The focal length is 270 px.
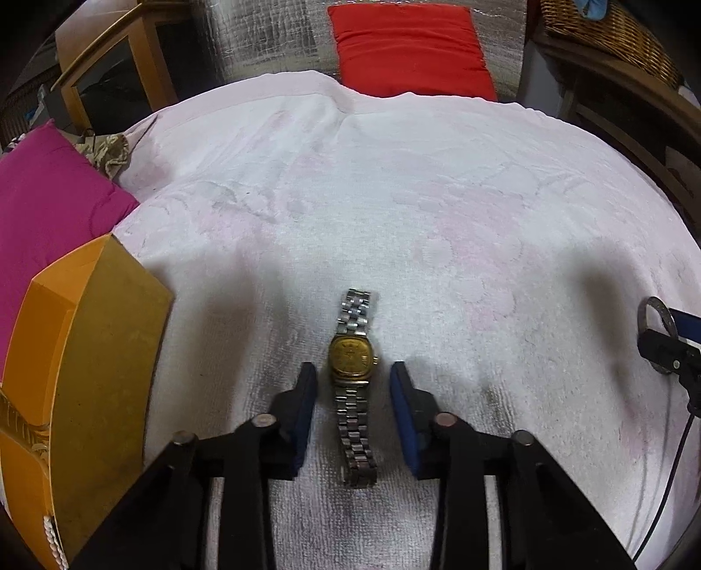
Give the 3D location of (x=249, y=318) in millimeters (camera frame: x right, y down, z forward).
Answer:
(-54, 10, 138)

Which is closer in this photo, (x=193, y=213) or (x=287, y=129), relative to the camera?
(x=193, y=213)

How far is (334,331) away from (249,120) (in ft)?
1.178

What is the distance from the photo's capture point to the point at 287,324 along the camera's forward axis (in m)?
0.135

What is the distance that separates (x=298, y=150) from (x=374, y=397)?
0.837 ft

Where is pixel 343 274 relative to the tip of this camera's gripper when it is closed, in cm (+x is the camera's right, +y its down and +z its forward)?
(-0.3, -4.9, 1.7)

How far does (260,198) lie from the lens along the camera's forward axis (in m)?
0.199

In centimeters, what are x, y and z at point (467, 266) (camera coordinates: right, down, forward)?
(6.5, -1.9, 13.9)

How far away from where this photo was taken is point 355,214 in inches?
6.78

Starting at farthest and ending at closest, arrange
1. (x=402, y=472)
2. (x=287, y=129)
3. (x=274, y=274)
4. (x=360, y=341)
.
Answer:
(x=287, y=129)
(x=274, y=274)
(x=360, y=341)
(x=402, y=472)

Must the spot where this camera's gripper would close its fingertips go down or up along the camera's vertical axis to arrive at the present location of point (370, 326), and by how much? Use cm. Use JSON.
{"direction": "up", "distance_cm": 2.2}

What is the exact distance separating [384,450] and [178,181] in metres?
0.397

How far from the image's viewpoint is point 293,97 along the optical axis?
1.016 ft

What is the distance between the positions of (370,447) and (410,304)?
0.071 metres

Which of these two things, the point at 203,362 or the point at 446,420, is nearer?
the point at 446,420

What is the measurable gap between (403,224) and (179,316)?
0.151 metres

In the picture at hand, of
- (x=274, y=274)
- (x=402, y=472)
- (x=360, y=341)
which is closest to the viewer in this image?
(x=402, y=472)

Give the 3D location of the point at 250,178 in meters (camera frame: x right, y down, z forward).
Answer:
(-0.096, -0.117, 0.228)

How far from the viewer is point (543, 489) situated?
46mm

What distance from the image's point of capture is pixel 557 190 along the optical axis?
0.570ft

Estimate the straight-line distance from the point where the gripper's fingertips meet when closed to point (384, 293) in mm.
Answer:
43

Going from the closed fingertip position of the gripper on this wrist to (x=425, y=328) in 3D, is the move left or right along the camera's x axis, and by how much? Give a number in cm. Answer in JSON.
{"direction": "right", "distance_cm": 3.7}

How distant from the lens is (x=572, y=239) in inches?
5.50

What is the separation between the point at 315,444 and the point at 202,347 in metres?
0.079

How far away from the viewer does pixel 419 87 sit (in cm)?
44.6

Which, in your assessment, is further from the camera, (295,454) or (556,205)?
(556,205)

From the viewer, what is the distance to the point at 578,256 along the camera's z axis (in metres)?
0.132
